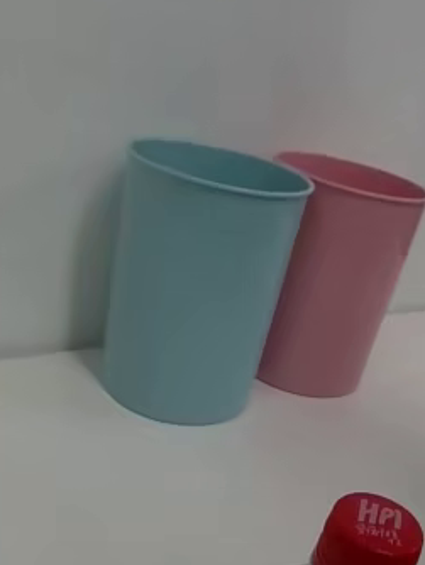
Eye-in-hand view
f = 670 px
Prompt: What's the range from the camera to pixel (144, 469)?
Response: roughly 52.9 cm

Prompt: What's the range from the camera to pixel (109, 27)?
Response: roughly 58.7 cm

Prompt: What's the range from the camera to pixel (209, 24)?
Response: roughly 63.2 cm

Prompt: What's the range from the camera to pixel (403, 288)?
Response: roughly 95.2 cm

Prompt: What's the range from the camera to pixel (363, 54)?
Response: roughly 73.9 cm

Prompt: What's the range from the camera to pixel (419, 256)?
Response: roughly 94.0 cm

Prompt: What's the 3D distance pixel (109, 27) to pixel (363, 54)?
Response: roughly 29.2 cm

